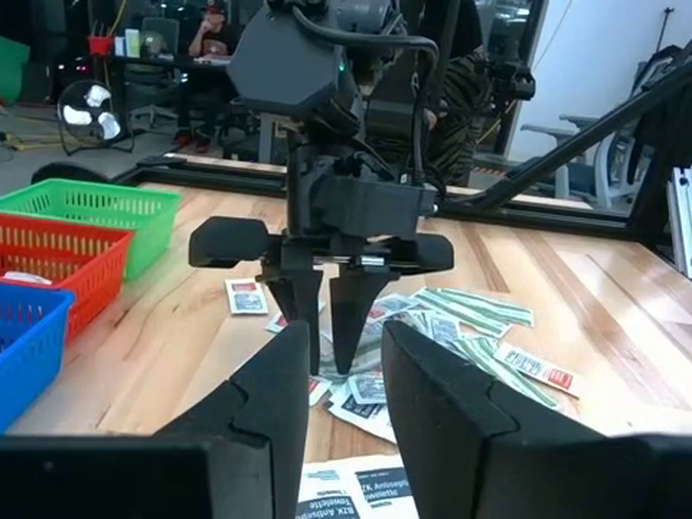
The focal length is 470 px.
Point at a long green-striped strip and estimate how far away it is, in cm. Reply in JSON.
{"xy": [483, 323], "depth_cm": 41.5}
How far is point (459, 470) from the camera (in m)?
0.07
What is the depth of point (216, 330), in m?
0.37
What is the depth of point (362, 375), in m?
0.33
